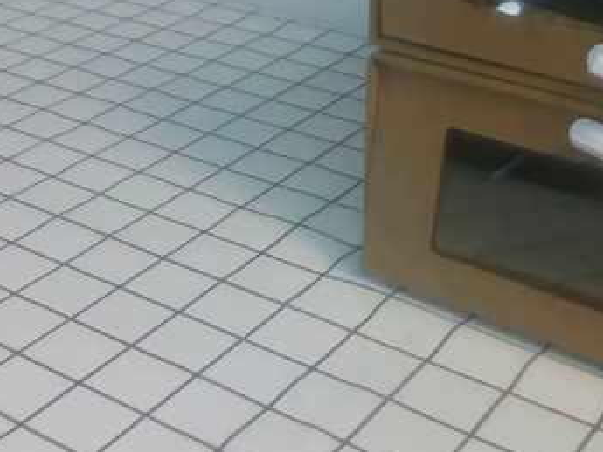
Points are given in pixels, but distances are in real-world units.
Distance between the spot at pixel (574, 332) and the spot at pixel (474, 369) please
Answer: 5.5 centimetres
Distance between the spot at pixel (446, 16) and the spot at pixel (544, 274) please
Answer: 14.3 centimetres
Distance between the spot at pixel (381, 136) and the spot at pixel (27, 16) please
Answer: 59.6 centimetres
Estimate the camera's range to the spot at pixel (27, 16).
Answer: 105.8 centimetres
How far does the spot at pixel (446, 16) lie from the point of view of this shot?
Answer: 51.8 centimetres
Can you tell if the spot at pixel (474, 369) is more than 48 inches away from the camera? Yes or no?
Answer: no
